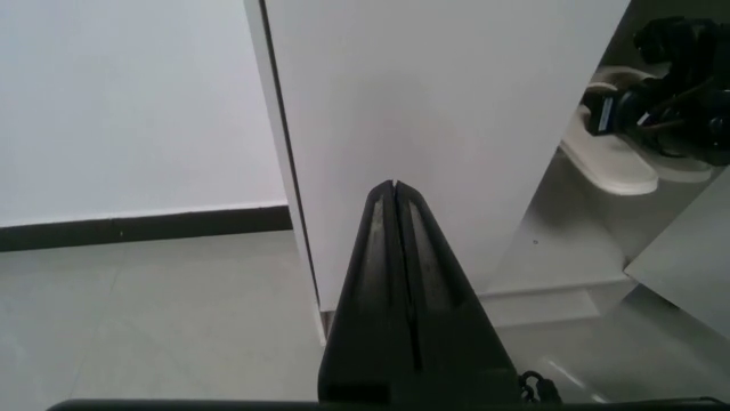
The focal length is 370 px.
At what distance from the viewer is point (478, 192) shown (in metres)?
0.32

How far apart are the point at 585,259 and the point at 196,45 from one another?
1.838 ft

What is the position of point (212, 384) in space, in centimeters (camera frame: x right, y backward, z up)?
(-20.9, -51.5, -24.6)

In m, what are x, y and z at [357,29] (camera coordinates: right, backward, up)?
(-0.003, -0.207, 0.099)

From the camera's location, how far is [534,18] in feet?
0.70

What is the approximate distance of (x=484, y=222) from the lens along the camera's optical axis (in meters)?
0.35

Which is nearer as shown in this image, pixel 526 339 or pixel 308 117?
pixel 308 117

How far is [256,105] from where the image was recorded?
492mm

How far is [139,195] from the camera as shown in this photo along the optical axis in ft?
1.91

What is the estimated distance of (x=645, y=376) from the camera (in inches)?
21.03

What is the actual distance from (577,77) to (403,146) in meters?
0.12

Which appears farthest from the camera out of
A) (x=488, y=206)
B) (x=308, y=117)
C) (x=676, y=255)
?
(x=676, y=255)

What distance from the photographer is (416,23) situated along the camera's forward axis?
208 millimetres

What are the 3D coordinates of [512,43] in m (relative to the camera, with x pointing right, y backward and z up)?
(0.090, -0.223, 0.098)

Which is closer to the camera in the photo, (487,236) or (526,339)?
(487,236)

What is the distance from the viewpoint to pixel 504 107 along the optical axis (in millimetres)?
257

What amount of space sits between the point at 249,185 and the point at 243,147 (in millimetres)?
73

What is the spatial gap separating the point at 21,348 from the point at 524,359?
740 millimetres

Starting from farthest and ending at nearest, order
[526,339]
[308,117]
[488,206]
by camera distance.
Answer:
[526,339], [488,206], [308,117]

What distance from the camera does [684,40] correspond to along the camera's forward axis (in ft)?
0.98

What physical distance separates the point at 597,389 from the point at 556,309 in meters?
0.12

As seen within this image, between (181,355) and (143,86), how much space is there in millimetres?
374

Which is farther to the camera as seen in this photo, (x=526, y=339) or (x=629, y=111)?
(x=526, y=339)
